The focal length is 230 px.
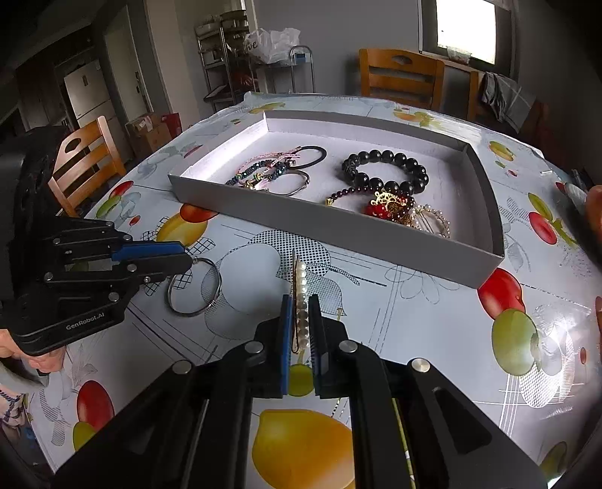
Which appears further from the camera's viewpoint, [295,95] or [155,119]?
[155,119]

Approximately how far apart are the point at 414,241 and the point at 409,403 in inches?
3.76

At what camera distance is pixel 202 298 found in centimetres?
14.8

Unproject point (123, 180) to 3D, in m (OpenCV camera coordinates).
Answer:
(-0.304, -0.115, 0.309)

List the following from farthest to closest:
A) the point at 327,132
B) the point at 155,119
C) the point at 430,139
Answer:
the point at 155,119 → the point at 327,132 → the point at 430,139

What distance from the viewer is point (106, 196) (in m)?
0.287

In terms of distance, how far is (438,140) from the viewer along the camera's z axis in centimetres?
22.2

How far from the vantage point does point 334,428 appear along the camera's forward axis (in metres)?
0.089

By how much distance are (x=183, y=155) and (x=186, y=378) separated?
1.168 ft

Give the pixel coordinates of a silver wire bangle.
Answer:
(196, 288)

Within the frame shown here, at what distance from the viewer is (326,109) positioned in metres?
0.393

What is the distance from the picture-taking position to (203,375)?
6.8cm

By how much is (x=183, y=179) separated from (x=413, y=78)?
117.1 centimetres

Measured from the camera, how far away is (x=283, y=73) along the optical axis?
109.4cm

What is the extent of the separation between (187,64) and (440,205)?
2554mm

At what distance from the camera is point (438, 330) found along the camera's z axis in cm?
11.6

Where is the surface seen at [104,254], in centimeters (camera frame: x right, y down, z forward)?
(-14.0, 0.5, 12.4)

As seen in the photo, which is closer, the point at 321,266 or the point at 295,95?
the point at 321,266

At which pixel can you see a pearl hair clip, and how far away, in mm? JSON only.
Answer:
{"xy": [301, 297], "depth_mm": 130}

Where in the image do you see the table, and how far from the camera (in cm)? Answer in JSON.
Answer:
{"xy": [433, 312], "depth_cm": 12.4}
